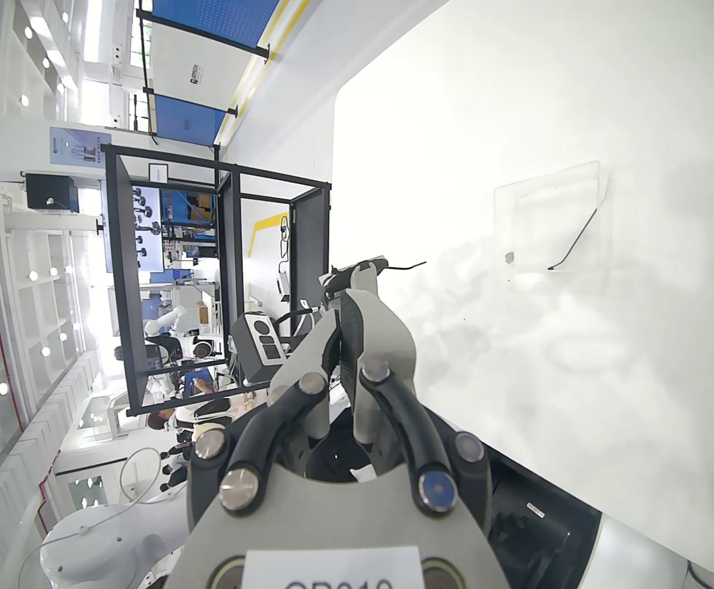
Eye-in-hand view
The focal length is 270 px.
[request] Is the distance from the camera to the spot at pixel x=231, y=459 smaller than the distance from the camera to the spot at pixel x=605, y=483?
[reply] yes
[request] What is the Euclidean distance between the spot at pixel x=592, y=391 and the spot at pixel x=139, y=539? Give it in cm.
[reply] 55.9 cm
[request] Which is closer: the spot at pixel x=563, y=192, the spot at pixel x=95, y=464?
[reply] the spot at pixel x=563, y=192
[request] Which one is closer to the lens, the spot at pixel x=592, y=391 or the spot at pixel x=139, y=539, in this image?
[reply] the spot at pixel x=592, y=391
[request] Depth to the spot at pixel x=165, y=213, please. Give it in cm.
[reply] 433.0 cm
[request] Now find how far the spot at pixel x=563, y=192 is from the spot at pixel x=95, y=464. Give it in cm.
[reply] 558.9 cm
